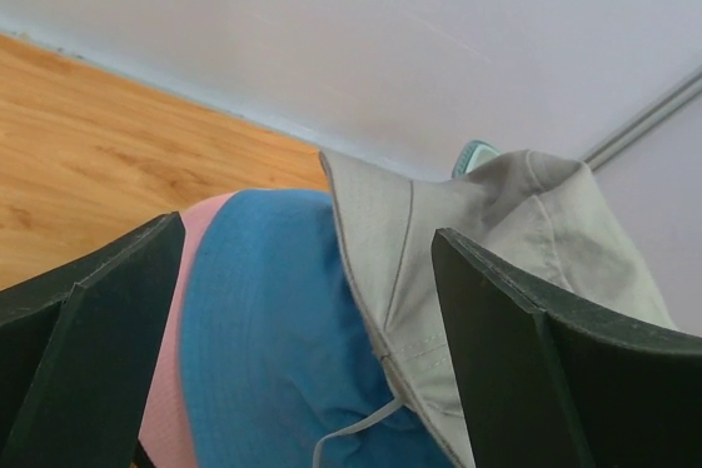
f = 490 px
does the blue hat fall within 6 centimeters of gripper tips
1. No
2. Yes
1
